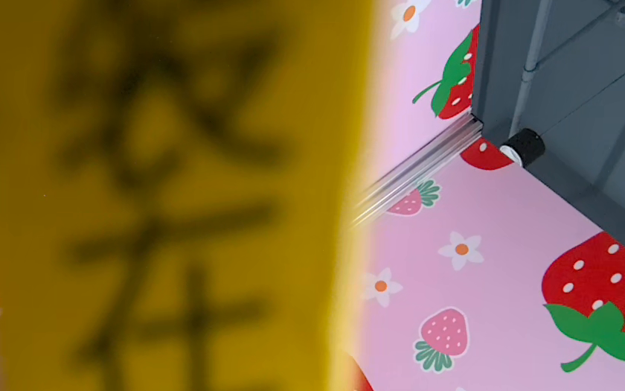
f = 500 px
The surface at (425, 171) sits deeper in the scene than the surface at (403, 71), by one hundred sixty-five millimetres.
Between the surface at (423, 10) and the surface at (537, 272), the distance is three hundred eighty-nine millimetres.
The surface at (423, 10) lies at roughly seven hundred six millimetres from the camera.
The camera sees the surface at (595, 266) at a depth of seven hundred ninety-nine millimetres.
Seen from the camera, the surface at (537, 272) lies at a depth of eight hundred nine millimetres.
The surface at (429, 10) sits seven hundred seventeen millimetres from the camera.
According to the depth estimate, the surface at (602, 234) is eight hundred twenty-one millimetres from the camera.
